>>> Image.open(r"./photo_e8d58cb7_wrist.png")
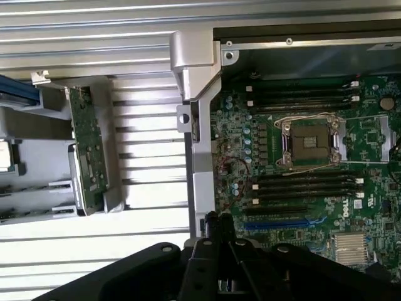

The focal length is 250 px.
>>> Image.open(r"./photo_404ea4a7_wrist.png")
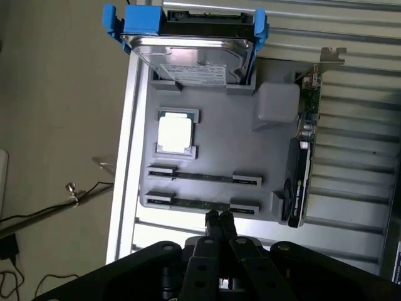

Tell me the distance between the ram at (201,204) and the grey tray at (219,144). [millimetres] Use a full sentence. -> Measured point to point, the ram at (201,204) and the grey tray at (219,144) are 80 millimetres apart.
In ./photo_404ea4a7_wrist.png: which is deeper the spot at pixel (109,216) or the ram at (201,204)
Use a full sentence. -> Seen from the camera, of the spot at pixel (109,216) and the ram at (201,204) the further one is the spot at pixel (109,216).
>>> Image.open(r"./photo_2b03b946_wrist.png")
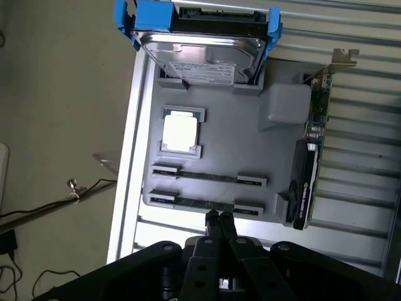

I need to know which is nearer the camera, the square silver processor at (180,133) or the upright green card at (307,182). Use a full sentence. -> Weighing the square silver processor at (180,133) against the upright green card at (307,182) for camera distance, the nearer is the upright green card.
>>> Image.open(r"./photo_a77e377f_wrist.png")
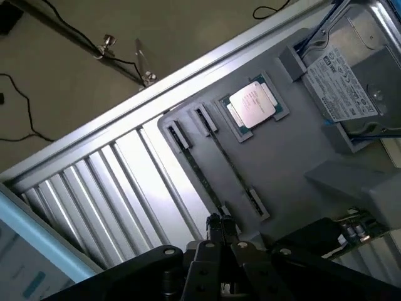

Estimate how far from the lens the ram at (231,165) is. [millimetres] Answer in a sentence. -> The distance between the camera and the ram at (231,165) comes out to 285 millimetres.
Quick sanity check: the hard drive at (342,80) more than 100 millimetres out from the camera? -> Yes
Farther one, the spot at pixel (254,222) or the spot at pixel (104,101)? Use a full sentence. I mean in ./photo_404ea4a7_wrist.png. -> From the camera's viewpoint, the farther of the spot at pixel (254,222) and the spot at pixel (104,101) is the spot at pixel (104,101).
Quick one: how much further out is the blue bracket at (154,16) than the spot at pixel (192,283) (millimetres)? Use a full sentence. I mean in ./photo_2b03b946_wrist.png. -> From the camera, the blue bracket at (154,16) is more distant than the spot at pixel (192,283) by 94 millimetres.
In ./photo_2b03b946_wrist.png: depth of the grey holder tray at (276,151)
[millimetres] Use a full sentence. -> Looking through the camera, the grey holder tray at (276,151) is about 311 millimetres away.
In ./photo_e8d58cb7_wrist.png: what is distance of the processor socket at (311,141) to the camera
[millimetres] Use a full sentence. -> The estimated depth of the processor socket at (311,141) from the camera is 354 millimetres.
